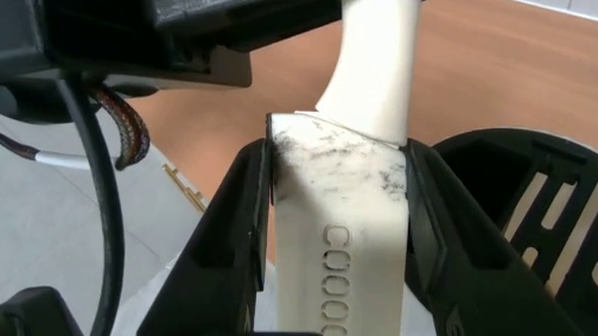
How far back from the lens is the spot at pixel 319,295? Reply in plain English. Roughly 12.6 cm.
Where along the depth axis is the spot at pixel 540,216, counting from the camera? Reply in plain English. That's 22.2 cm.
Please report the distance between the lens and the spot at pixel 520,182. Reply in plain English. The depth is 23.8 cm.
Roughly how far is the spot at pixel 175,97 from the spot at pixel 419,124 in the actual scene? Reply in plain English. About 44.5 cm, straight-line.
